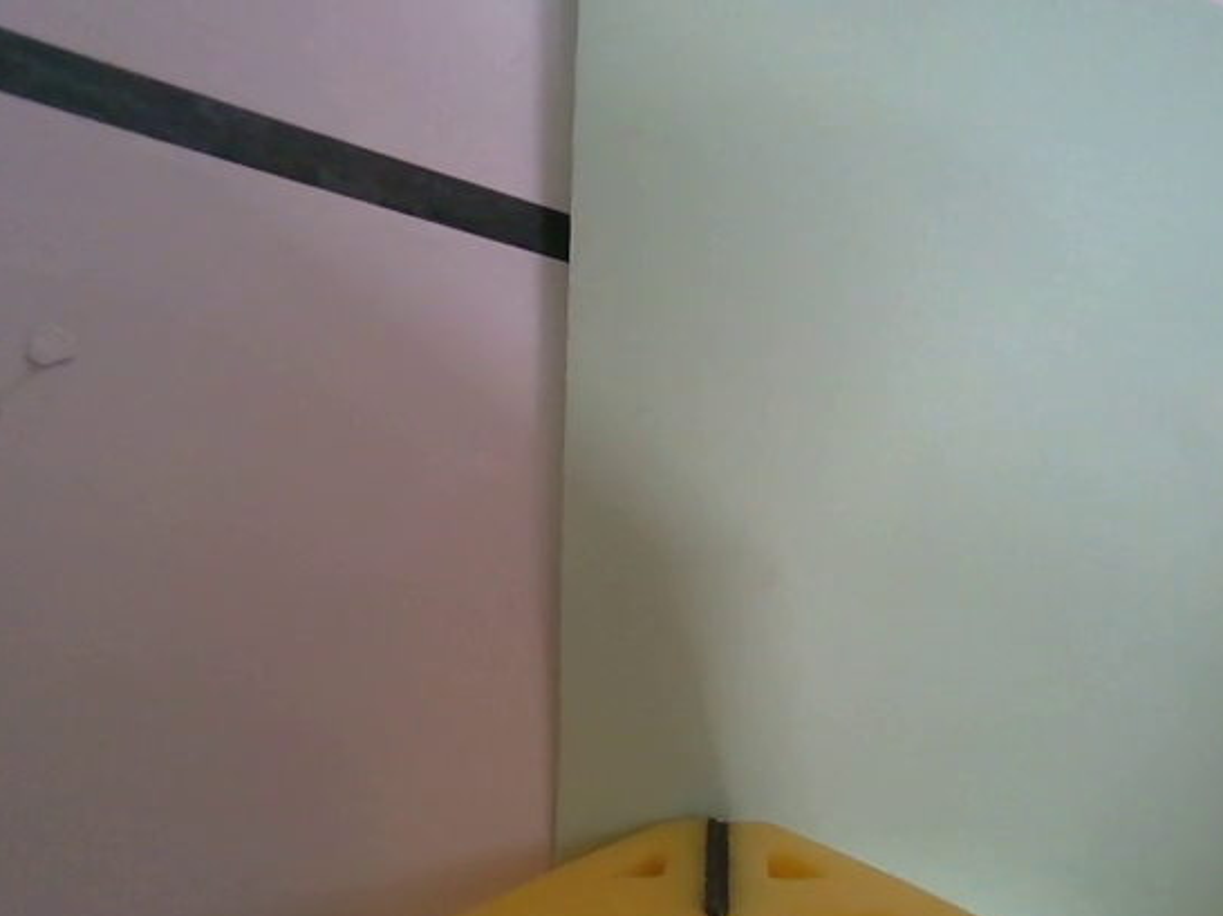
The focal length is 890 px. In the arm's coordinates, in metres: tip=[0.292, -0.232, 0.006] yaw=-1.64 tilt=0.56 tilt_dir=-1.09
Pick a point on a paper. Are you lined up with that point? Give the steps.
Paper: pixel (932, 449)
Spot straight below the gripper: (712, 860)
Offset right in the picture ≈ 0.028 m
Offset up in the picture ≈ 0.043 m
Picture right, in the arm's axes = (cos(yaw), sin(yaw)) = (cos(-1.64), sin(-1.64)) = (-0.069, -0.998)
Picture up, in the arm's axes = (-sin(yaw), cos(yaw)) = (0.998, -0.069)
Move = offset right · picture right + offset up · picture up = 0.028 · (-0.069, -0.998) + 0.043 · (0.998, -0.069) = (0.041, -0.031) m
New position = tip + move = (0.292, -0.232) + (0.041, -0.031) = (0.333, -0.263) m
Distance to move = √(0.041² + (-0.031)²) = 0.051 m
Lined up (within 0.02 m)? 0.051 ≥ 0.02, so no
